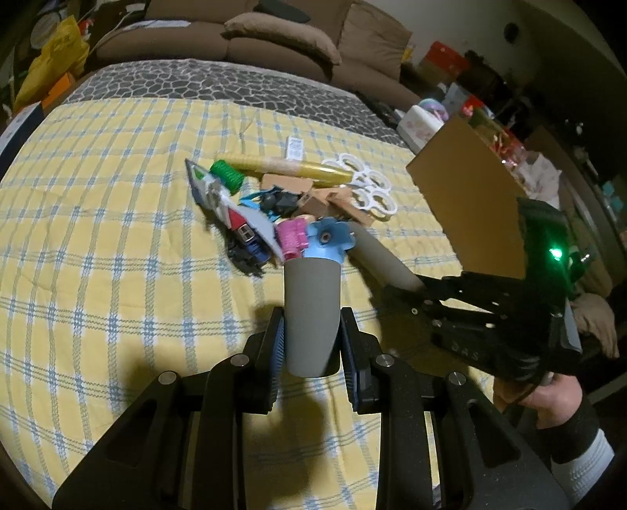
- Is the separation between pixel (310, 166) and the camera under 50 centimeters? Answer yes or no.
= Yes.
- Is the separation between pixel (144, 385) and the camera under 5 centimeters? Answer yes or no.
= No.
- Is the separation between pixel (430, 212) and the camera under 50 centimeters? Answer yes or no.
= Yes.
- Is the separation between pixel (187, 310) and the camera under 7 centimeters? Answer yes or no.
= No.
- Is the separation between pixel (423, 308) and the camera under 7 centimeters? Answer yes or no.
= No.
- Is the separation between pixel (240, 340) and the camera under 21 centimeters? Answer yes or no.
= Yes.
